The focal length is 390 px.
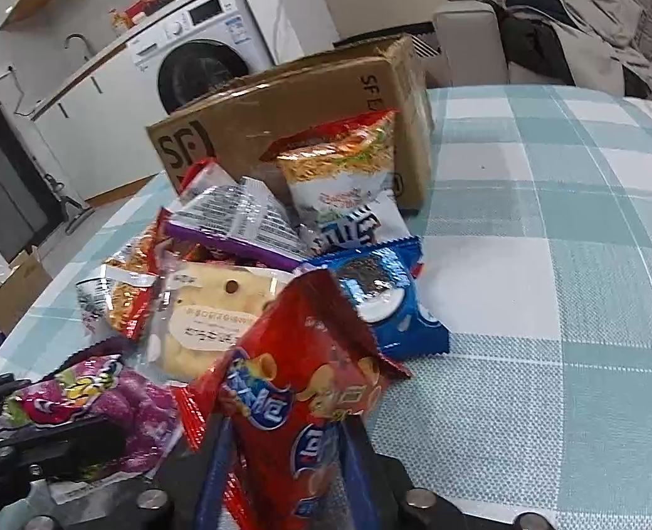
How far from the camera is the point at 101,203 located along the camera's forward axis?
264.0cm

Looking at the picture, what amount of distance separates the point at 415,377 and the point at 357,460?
0.310ft

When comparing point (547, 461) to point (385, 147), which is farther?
point (385, 147)

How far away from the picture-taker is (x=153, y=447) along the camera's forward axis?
0.500ft

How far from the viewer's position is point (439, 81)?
1905mm

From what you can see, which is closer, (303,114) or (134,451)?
(134,451)

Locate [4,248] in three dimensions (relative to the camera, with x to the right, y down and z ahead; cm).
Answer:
(-232.4, -24.3, 210.0)

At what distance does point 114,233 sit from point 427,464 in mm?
492

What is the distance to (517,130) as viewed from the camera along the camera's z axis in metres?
0.362

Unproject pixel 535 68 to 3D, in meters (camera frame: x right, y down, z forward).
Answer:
(0.689, -0.668, 1.006)

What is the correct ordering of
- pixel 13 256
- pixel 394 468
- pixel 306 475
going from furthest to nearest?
pixel 13 256
pixel 306 475
pixel 394 468

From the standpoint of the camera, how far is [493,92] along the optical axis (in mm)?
479

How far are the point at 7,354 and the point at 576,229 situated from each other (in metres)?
0.571

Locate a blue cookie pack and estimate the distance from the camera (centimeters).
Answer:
(385,300), 18.0 centimeters

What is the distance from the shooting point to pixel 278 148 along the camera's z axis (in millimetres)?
249

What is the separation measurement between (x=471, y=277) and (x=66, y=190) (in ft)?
10.485

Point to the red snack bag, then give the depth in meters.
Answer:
(303, 401), 0.106 meters

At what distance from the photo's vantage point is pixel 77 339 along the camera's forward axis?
0.296m

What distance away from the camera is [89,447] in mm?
134
